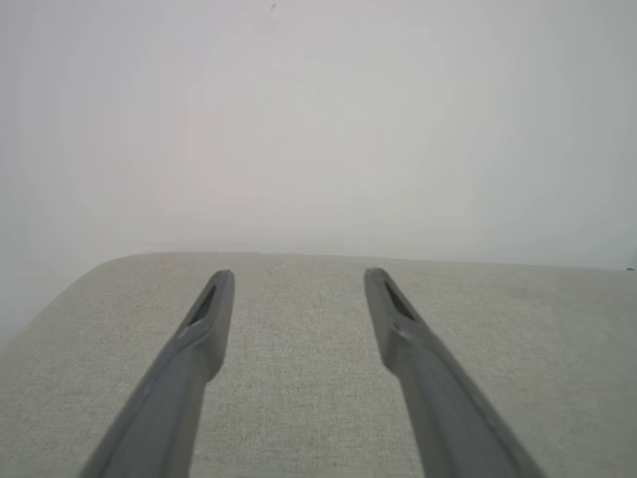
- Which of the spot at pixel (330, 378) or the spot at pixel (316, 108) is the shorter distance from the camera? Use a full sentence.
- Between the spot at pixel (330, 378) and the spot at pixel (316, 108), the one more in the foreground is the spot at pixel (330, 378).
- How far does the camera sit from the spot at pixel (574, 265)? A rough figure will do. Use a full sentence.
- The image puts the spot at pixel (574, 265) at a depth of 28 inches.
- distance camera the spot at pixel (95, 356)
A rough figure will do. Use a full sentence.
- From the viewpoint of this photo, the spot at pixel (95, 356) is 11 inches away.
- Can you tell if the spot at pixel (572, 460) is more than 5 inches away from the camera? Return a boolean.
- True
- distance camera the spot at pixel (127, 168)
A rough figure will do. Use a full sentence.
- The camera's distance to the spot at pixel (127, 168) comes out to 23 inches.
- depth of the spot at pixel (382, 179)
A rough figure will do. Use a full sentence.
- The spot at pixel (382, 179) appears at a camera distance of 24 inches.
